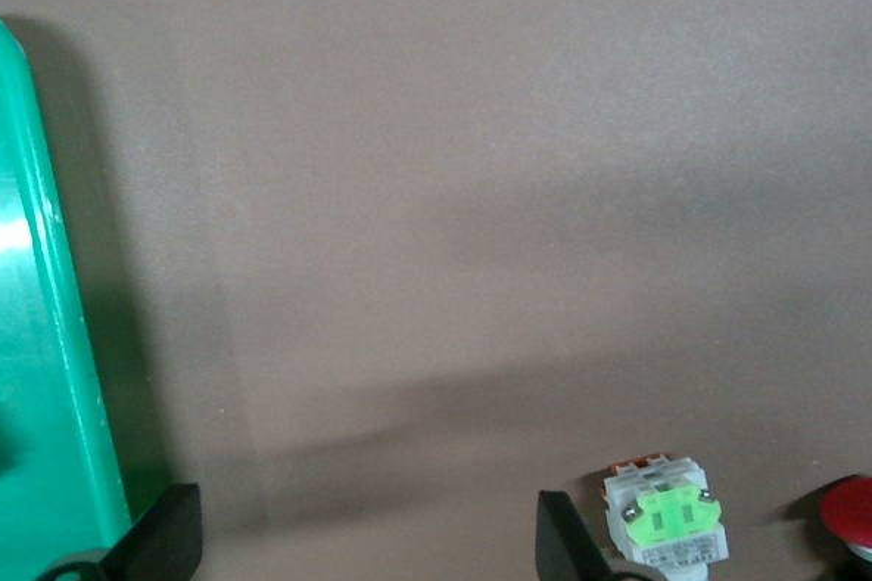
1. Where's the green tray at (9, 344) relative to the claw, left or right?
left
2. Work out whether, in its camera frame, the gripper shifts up or down to point straight at the green tray.
up
3. After a 0.03 metres push forward along its pointing axis, is the end effector still shy of the green tray?
yes
